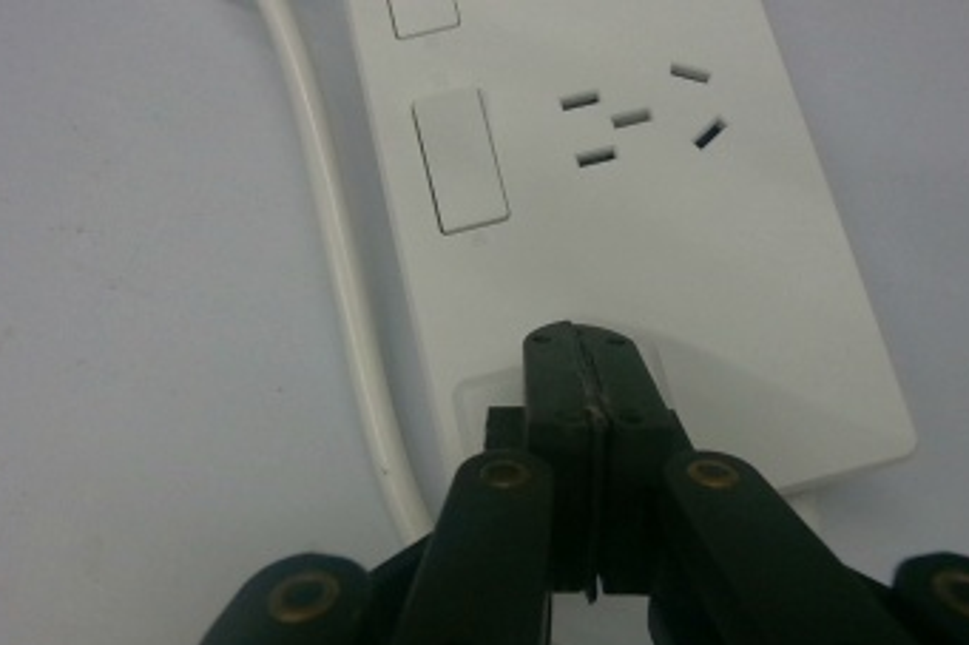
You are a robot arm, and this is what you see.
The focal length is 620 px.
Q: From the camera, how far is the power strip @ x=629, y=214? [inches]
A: about 4.6 in
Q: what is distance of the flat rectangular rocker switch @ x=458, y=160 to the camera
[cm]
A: about 12.2 cm
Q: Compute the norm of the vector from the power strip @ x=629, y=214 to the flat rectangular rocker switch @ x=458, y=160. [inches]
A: about 1.4 in
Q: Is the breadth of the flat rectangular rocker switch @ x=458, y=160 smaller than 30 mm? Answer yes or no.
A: yes
